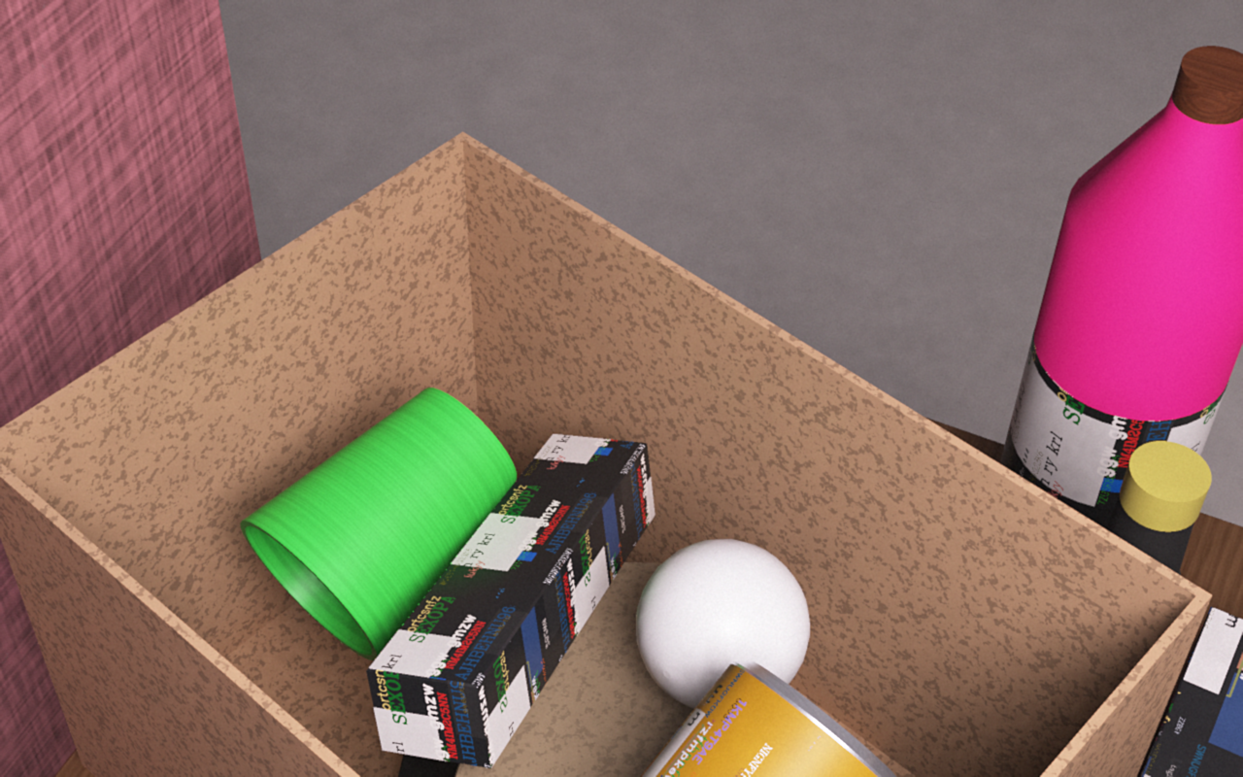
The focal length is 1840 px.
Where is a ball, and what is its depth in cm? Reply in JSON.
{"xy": [720, 617], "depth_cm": 67.5}
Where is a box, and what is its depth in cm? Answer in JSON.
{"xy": [512, 602], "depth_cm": 70.9}
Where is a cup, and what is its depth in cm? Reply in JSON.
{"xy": [383, 519], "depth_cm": 73.8}
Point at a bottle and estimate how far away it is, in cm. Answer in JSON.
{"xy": [1139, 297], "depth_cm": 75.5}
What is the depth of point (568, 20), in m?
2.38
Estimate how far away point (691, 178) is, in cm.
216.8
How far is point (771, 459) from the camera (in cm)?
79.4
